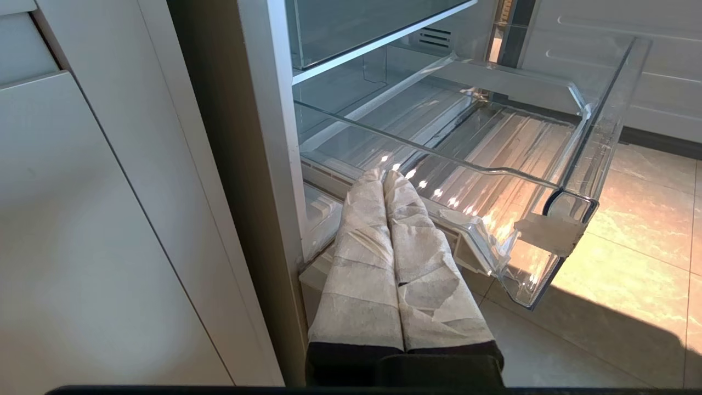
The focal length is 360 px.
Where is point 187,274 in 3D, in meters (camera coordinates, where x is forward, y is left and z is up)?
(0.322, 0.147, -0.068)

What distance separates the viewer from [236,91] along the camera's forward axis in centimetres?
28.0

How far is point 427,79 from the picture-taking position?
0.679 metres

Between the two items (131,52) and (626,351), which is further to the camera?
(626,351)

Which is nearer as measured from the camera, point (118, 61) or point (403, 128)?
point (118, 61)

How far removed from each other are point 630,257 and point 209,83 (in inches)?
70.59

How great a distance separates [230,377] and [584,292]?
1.394m

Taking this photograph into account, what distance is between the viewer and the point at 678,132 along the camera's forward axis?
568 millimetres

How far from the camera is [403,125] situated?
594 mm

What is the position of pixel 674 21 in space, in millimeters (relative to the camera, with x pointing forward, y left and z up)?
(504, -459, 250)

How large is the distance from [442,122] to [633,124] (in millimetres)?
316

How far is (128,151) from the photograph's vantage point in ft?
0.769

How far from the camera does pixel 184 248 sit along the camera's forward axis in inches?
12.06

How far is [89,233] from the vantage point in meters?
0.235

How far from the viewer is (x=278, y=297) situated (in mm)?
459

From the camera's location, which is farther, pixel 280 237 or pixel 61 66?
pixel 280 237

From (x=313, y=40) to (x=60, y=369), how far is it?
0.340m

